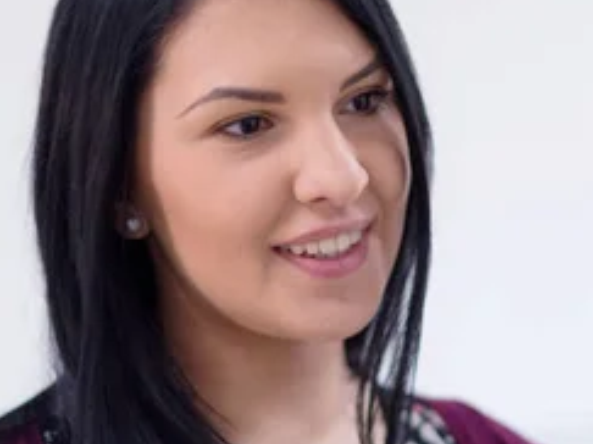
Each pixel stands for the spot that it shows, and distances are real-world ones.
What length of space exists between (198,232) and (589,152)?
0.74m

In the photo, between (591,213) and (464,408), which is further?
(591,213)

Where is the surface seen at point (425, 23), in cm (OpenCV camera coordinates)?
(13, -20, 152)

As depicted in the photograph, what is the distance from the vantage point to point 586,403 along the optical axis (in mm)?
1606

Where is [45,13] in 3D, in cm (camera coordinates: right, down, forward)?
(-22, -19, 140)

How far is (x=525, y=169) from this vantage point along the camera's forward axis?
5.11ft

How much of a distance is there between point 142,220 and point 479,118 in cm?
64

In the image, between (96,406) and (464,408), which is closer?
(96,406)

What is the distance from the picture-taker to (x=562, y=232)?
1.58 metres

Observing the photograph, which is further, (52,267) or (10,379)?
(10,379)

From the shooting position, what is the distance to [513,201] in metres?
1.56

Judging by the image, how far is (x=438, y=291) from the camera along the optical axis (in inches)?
61.0

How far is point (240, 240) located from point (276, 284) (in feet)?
0.12

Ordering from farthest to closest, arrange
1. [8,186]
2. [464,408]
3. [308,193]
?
[8,186] → [464,408] → [308,193]

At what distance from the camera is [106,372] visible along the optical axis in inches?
38.2

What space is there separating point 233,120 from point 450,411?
0.33 meters

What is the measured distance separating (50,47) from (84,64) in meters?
0.04

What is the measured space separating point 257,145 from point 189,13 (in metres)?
0.09

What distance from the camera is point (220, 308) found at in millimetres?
973

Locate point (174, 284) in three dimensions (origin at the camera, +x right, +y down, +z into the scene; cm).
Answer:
(-8, 4, 102)

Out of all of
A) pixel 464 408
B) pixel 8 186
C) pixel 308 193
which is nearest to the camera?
pixel 308 193

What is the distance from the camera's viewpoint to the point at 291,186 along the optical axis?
93 cm

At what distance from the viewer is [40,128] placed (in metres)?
0.98
